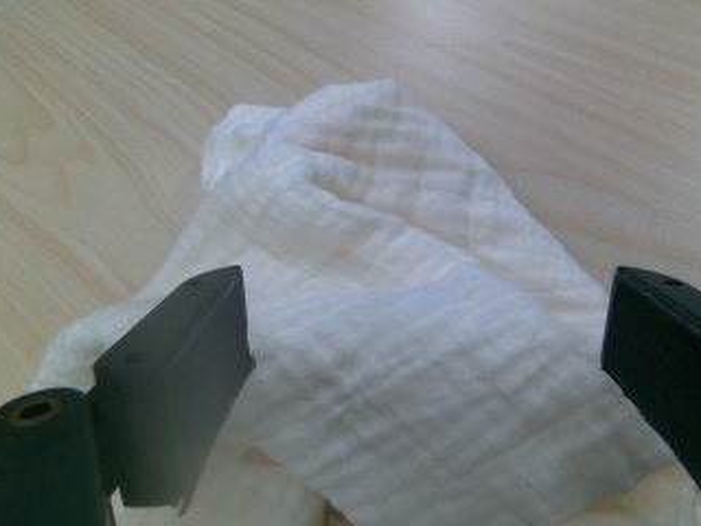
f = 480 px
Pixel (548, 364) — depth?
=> 10.7 centimeters
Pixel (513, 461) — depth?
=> 10.7 centimeters
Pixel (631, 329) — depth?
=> 8.1 centimeters
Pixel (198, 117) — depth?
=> 22.9 centimeters
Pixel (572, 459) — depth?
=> 10.3 centimeters
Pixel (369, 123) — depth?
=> 15.4 centimeters
